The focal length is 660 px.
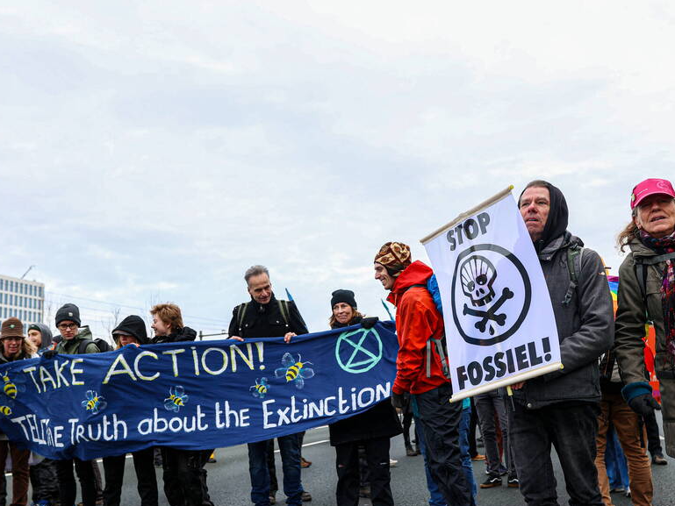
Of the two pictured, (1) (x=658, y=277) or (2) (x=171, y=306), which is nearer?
(1) (x=658, y=277)

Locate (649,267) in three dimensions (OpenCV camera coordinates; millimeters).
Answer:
(1585, 77, 3301)

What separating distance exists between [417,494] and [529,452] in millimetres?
3804

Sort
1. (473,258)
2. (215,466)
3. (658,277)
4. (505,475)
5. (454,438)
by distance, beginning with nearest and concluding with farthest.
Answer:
(658,277) < (473,258) < (454,438) < (505,475) < (215,466)

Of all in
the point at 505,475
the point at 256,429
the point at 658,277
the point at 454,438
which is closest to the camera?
the point at 658,277

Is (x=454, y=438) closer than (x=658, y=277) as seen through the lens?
No

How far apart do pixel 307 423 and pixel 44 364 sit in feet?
9.12

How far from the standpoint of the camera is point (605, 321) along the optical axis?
3.35 m

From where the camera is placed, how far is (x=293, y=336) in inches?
247

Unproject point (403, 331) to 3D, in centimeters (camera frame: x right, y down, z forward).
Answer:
(48, 57, 479)

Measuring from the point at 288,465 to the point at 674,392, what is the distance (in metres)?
3.65

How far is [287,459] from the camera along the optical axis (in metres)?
5.88

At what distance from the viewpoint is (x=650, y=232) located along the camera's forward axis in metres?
3.28

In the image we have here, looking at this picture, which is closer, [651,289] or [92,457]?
[651,289]

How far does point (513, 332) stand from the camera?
3505 mm

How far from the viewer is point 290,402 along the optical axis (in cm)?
603

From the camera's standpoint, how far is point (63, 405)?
6383 mm

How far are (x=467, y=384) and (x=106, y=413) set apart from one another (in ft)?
12.5

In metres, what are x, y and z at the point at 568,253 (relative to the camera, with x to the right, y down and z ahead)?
(1.28, 0.00, 3.61)

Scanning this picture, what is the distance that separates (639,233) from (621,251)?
16 cm

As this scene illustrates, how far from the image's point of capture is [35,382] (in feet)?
21.9

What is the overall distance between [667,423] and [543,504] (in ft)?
2.50

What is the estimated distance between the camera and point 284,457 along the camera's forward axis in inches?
232
